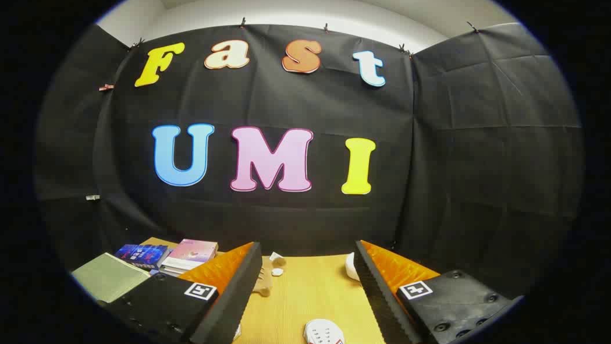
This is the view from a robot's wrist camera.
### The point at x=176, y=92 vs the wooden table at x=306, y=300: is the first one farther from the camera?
yes

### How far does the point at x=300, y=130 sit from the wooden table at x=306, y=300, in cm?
The distance is about 76.6 centimeters.

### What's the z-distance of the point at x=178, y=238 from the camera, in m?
Approximately 0.766 meters.

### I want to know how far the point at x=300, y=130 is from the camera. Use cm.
It's 84.2 centimeters away.

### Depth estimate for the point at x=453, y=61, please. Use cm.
The depth is 69.2 centimeters.

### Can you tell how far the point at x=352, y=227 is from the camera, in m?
Its depth is about 0.893 meters.

